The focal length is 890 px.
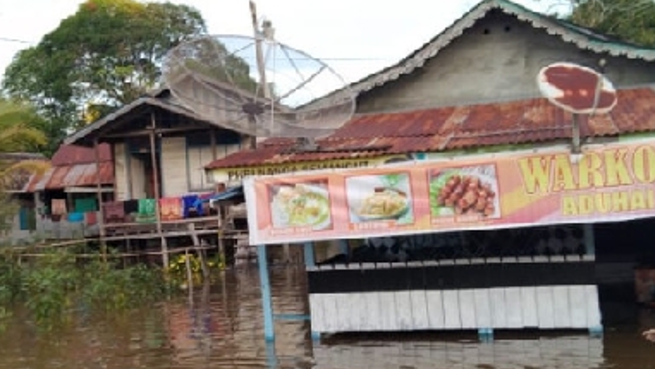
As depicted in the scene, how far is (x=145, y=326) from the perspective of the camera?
579 inches

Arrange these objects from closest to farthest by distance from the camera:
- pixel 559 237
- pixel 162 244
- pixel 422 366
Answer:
pixel 422 366 < pixel 559 237 < pixel 162 244

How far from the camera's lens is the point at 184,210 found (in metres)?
25.5

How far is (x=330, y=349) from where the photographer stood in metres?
11.3

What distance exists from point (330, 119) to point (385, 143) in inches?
38.0

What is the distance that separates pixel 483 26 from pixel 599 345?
6.26m

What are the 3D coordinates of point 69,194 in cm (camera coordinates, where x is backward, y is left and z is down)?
(-3070, 900, 35)

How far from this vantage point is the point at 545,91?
9464mm

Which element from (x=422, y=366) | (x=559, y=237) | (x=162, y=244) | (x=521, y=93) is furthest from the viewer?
(x=162, y=244)

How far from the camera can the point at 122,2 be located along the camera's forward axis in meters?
39.7

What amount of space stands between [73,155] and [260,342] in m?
22.1

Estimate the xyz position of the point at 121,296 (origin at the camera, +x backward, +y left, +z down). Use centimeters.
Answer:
(-1702, 399, 216)

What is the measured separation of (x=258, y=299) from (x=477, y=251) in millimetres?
7224

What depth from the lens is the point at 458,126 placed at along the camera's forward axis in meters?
12.4

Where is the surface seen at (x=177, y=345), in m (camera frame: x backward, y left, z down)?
(-12.43, 2.11, 2.28)

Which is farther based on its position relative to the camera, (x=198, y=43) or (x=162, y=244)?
(x=162, y=244)

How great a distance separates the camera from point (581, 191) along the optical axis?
10019mm

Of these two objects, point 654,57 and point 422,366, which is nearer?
point 422,366

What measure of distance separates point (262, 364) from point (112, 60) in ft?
94.6

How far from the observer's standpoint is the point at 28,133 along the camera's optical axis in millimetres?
22627

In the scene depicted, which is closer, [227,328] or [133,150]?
[227,328]

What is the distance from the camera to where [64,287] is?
665 inches

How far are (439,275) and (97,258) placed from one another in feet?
45.6
